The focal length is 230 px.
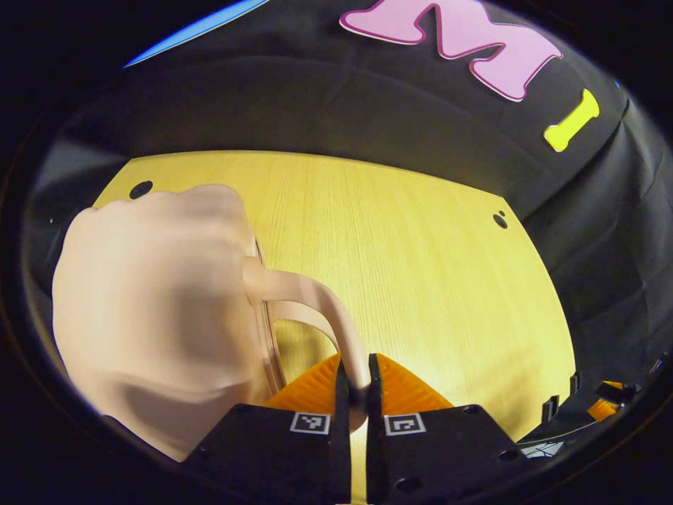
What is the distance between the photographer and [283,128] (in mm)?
340

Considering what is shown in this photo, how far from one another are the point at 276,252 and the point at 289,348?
16.3 cm

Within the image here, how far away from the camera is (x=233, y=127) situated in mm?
317

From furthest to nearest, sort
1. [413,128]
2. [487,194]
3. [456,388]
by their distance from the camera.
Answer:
[487,194] > [413,128] > [456,388]

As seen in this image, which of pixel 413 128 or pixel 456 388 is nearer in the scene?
pixel 456 388

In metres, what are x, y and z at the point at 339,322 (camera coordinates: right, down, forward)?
(0.001, 0.045, 0.123)

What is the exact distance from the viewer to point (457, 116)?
0.994 ft

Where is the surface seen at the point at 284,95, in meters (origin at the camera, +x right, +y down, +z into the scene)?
(-0.093, -0.277, 0.267)

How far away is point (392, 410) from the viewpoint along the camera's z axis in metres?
0.072

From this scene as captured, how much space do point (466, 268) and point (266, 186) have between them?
43.3 cm

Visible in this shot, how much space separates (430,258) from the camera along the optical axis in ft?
1.288

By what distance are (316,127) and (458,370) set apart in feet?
1.715

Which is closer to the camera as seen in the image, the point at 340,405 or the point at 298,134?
the point at 340,405

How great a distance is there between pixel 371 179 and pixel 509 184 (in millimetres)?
412

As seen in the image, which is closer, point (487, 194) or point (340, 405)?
point (340, 405)

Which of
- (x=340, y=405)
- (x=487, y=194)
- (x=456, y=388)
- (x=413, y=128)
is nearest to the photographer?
(x=340, y=405)

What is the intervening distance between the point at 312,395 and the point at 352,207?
379 mm

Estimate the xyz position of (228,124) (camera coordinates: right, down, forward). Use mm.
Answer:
(-202, -255, 306)

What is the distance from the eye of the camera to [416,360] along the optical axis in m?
0.281

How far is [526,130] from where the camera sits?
28.0cm

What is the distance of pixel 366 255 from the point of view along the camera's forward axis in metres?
0.369

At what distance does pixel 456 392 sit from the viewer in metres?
0.253

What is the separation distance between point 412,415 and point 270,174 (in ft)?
1.541
